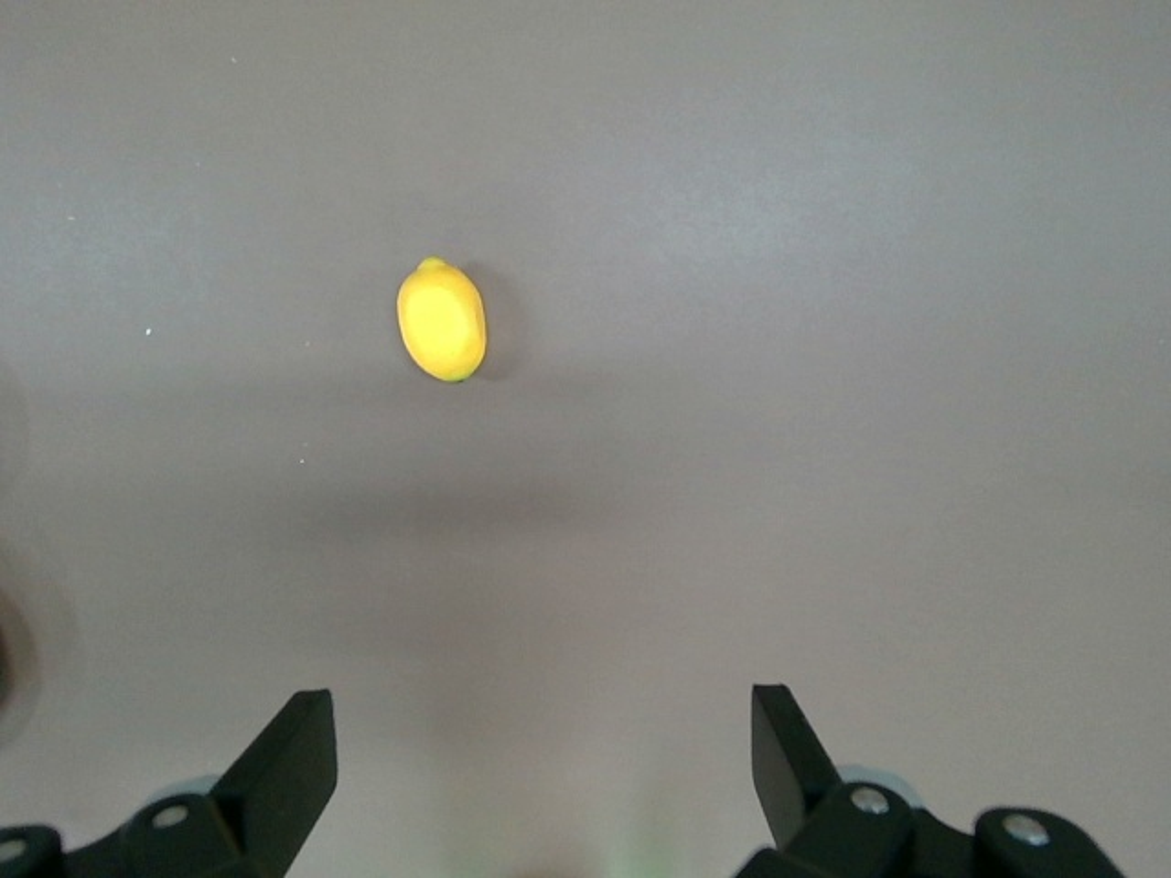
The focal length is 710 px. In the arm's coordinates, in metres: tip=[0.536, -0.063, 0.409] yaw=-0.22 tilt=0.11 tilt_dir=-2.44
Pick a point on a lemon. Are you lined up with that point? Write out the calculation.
Lemon: at (443, 321)
Spot straight below the gripper: (605, 413)
Error right in the image ~ -0.112 m
Error up in the image ~ 0.076 m
Image right, in the arm's axes = (cos(yaw), sin(yaw)) = (cos(-0.22), sin(-0.22)) = (0.976, -0.218)
Image up, in the arm's axes = (-sin(yaw), cos(yaw)) = (0.218, 0.976)
Move = error right * image right + error up * image up = -0.112 * (0.976, -0.218) + 0.076 * (0.218, 0.976) = (-0.093, 0.099) m
New position = tip + move = (0.536, -0.063) + (-0.093, 0.099) = (0.443, 0.036) m
Distance to move = sqrt((-0.093)**2 + 0.099**2) = 0.136 m
Lined up (within 0.02 m)? 0.136 >= 0.02, so no
